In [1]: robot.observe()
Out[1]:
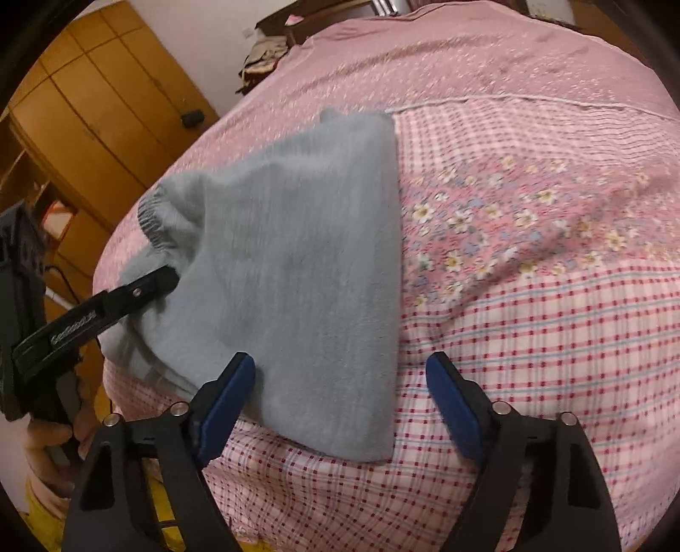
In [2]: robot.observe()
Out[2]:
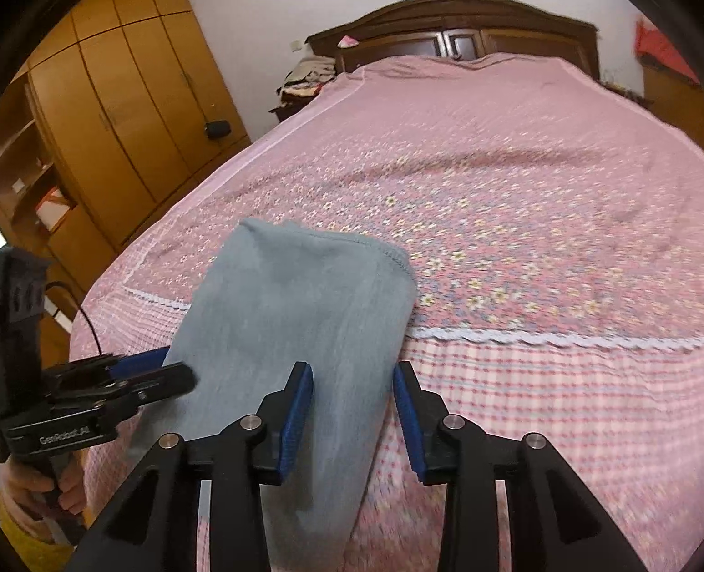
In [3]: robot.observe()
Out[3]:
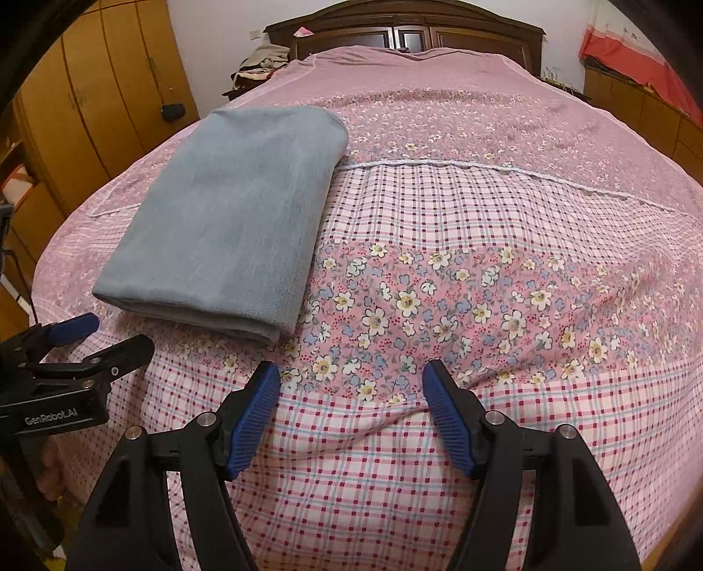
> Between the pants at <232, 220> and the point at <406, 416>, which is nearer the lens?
the point at <406, 416>
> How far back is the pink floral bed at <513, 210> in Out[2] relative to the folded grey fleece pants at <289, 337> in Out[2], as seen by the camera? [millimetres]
54 mm
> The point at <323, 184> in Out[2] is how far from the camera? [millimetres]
303 mm
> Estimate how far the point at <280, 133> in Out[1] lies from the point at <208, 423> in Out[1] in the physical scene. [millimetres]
264 mm
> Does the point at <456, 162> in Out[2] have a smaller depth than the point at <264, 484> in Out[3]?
no
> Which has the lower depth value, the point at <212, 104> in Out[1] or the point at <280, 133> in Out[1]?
the point at <280, 133> in Out[1]
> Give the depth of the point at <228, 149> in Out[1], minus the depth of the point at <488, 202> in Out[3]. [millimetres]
152 mm
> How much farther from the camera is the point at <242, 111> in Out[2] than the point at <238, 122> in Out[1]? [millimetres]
1652 mm
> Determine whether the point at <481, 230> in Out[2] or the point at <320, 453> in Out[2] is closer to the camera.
the point at <320, 453> in Out[2]
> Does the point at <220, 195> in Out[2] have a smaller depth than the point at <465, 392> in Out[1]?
no
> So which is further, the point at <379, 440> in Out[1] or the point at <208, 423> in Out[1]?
the point at <379, 440> in Out[1]
